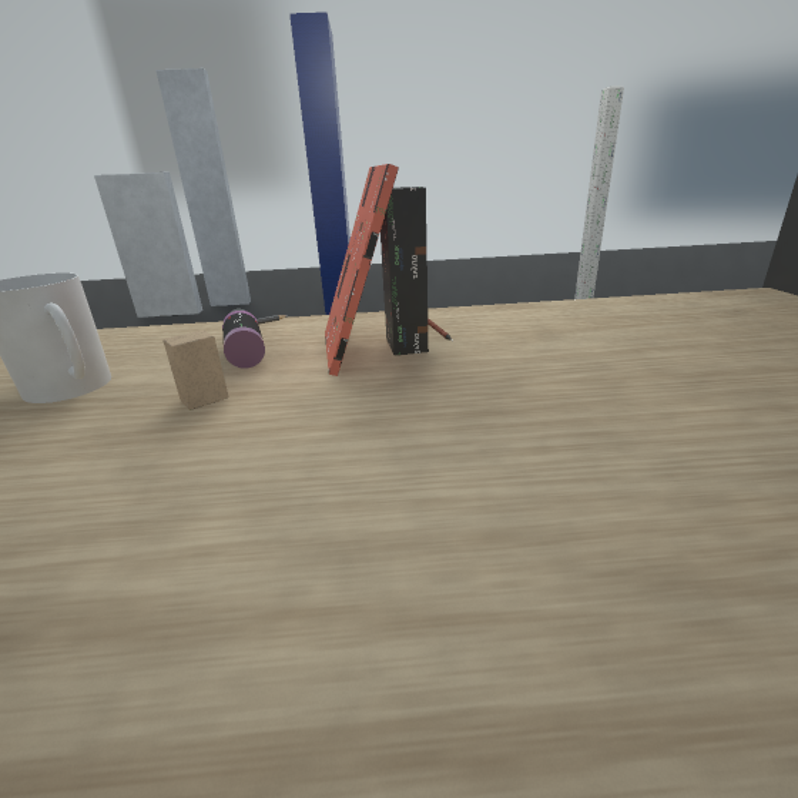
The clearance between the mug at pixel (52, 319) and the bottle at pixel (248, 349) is 12.7 cm.
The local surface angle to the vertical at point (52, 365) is 2°.
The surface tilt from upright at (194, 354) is 0°.
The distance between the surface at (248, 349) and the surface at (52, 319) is 18.6 cm.
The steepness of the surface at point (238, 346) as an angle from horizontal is 90°.
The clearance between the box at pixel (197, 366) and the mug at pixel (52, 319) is 8.7 cm.
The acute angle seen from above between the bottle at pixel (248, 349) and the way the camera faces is 19°.
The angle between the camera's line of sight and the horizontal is 26°.
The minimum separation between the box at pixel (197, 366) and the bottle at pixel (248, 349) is 5.0 cm.
